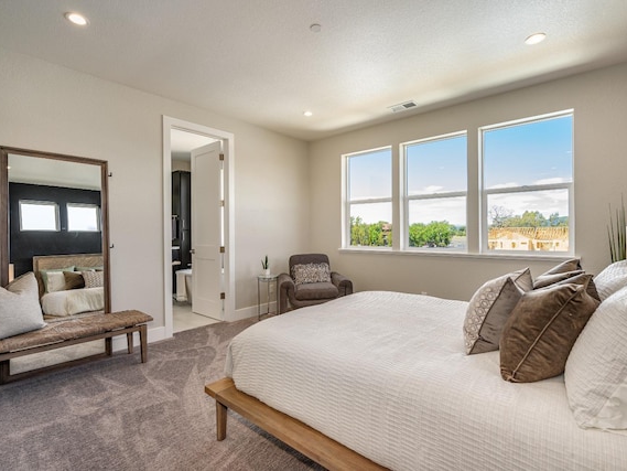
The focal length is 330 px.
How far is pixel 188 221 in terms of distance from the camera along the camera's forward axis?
6454 mm

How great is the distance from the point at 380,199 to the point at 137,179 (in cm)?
313

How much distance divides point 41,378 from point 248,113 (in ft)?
11.2

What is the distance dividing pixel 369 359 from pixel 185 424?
1.36m

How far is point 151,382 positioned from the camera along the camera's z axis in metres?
2.65

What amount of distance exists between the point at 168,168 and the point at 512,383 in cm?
377

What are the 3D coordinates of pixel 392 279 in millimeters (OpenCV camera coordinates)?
(1108, 614, 4550)

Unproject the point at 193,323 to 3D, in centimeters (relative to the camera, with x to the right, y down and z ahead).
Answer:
(-159, 117, 438)

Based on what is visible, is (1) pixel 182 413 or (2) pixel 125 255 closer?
(1) pixel 182 413

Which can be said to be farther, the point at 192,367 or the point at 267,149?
the point at 267,149

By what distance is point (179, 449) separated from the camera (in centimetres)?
181

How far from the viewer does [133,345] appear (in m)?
3.45

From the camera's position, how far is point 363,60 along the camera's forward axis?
290cm

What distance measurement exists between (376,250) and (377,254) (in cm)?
5

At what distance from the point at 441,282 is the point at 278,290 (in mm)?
2049

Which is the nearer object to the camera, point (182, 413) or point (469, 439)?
point (469, 439)

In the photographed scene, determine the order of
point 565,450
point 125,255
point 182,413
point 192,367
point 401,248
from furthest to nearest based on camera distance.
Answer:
point 401,248
point 125,255
point 192,367
point 182,413
point 565,450

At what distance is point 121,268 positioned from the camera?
3.46 metres

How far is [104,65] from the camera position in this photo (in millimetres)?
3042

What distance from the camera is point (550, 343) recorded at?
3.81ft

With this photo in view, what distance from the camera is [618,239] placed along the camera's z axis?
2.93m

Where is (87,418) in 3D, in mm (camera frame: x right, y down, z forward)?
(-1445, 1171, 2137)

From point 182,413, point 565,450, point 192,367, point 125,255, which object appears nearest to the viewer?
point 565,450
